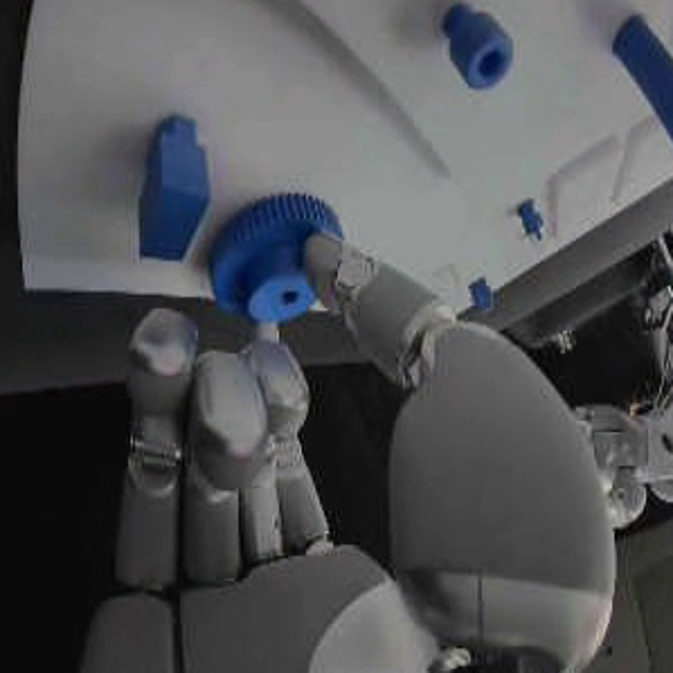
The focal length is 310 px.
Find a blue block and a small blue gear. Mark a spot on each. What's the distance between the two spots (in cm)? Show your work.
Blue block: at (174, 196), depth ≈ 5.8 cm
Small blue gear: at (257, 262), depth ≈ 11.7 cm
Offset in the image plane ≈ 0.7 cm
Depth offset = 11.7 - 5.8 = 5.9 cm
Total distance = sqrt(offset in the image plane^2 + depth offset^2) = sqrt(0.7^2 + 5.9^2) = 5.9 cm
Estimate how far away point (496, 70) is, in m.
0.050
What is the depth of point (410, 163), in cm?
11.1
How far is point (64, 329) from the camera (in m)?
0.118
